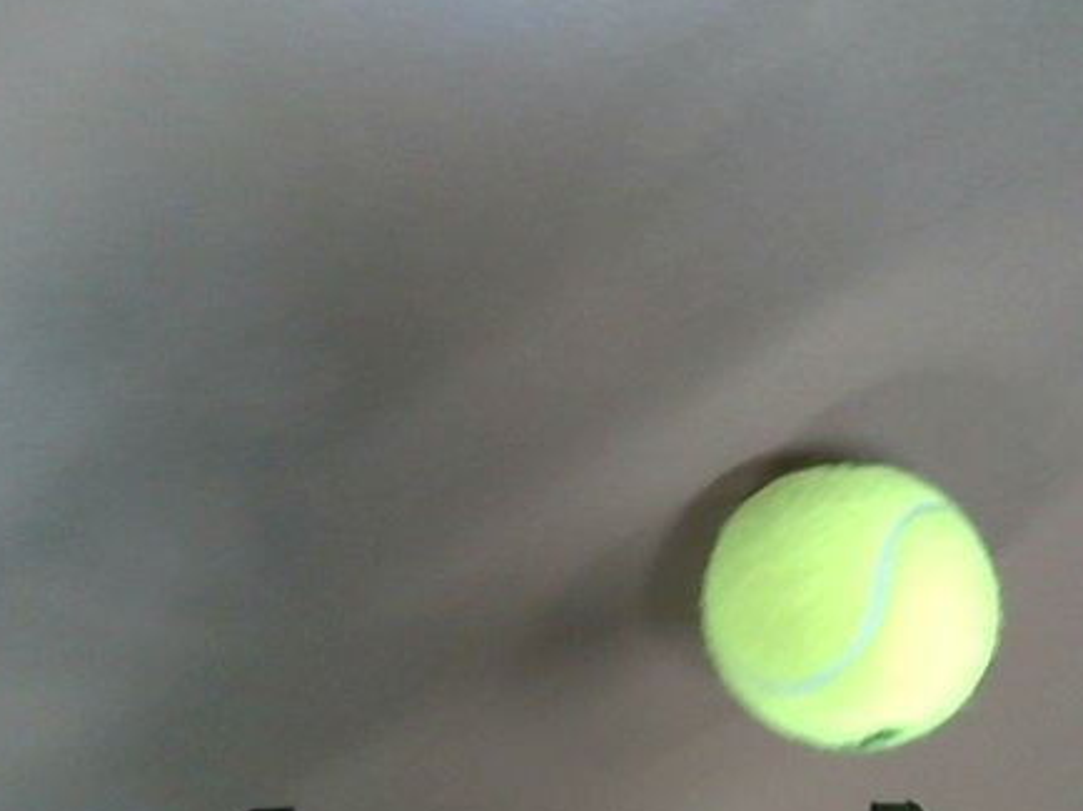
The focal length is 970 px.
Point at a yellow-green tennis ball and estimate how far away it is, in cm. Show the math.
Location: (852, 585)
Opposite edges: (702, 607), (999, 607)
Span in pixels = 999 - 702 = 297 px
True span ≈ 6.7 cm
Depth = focal length · true span / span in pixels = 970 · 6.7 / 297 = 21.9 cm
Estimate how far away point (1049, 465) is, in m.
0.262
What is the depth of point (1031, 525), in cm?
26.9
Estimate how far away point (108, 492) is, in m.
0.230
